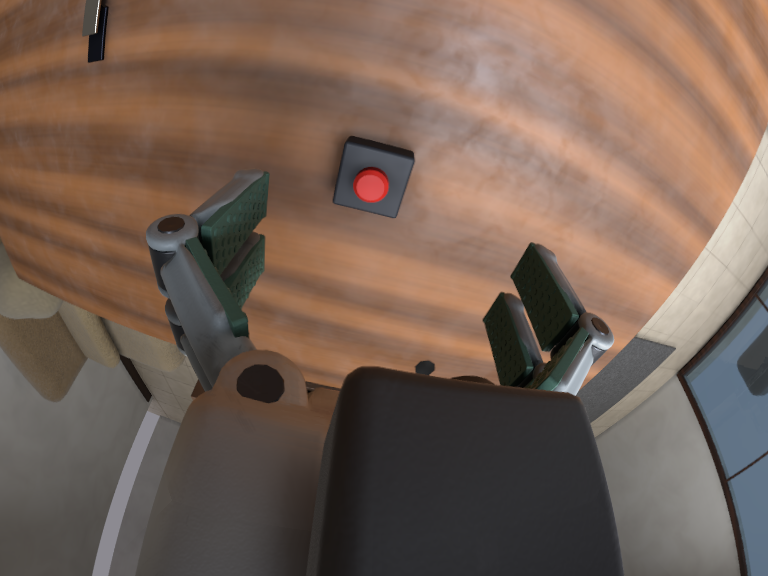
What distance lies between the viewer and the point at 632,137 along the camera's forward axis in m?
0.215

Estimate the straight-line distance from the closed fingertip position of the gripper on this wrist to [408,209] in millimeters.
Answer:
166

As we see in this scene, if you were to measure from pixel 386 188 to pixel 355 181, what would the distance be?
2.5cm

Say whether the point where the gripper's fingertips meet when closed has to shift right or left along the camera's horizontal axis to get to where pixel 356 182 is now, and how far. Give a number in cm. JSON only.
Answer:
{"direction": "left", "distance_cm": 2.5}

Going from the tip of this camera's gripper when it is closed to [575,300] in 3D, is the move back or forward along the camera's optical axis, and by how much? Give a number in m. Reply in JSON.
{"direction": "back", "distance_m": 0.036}

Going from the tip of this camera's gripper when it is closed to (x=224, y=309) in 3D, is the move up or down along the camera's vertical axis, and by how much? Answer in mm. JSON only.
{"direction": "down", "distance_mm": 19}

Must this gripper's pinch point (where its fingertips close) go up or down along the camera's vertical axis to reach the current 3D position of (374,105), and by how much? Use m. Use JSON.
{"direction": "up", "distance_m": 0.135}

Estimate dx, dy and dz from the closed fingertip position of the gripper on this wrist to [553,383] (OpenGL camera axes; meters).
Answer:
(0.039, -0.038, 0.068)

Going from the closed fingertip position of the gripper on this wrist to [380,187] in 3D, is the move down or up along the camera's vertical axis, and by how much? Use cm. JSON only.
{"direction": "up", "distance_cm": 6.4}

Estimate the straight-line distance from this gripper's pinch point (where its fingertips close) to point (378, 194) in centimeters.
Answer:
12.1

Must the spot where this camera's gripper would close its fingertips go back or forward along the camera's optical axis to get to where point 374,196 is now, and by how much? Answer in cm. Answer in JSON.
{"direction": "forward", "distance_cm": 10.6}

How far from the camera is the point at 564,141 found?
0.232 m

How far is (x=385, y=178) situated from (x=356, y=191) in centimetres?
2.5

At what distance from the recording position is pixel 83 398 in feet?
4.657

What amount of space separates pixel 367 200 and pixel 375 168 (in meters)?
0.027

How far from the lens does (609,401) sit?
2.059m

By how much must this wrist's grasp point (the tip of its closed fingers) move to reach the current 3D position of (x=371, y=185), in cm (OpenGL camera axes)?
(-1.3, 6.5, -10.0)

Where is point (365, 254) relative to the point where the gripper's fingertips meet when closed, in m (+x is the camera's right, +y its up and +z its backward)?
(-0.023, 0.020, -0.190)

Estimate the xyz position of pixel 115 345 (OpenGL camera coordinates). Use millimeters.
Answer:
(-1502, -322, -1286)

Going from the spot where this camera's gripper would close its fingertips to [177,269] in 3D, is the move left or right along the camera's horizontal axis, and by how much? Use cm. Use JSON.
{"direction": "left", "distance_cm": 5.5}
